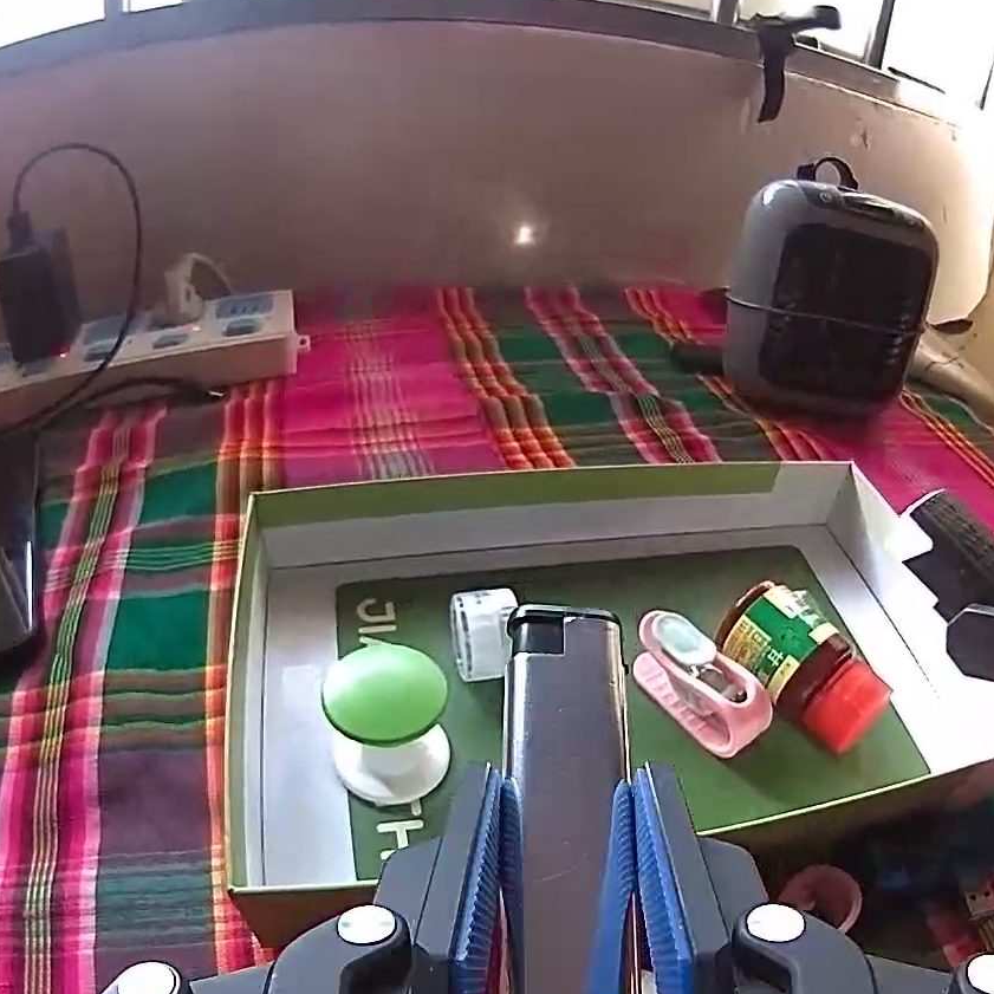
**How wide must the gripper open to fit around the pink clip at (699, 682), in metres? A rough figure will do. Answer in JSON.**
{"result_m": 0.03}

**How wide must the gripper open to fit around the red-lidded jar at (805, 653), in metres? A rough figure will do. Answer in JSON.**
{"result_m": 0.03}

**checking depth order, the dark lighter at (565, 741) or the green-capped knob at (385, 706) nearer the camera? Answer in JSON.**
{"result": "dark lighter"}

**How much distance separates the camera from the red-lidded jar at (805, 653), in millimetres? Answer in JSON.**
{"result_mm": 217}

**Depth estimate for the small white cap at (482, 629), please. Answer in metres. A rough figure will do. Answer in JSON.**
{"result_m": 0.21}

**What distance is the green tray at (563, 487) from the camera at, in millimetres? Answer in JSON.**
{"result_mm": 265}

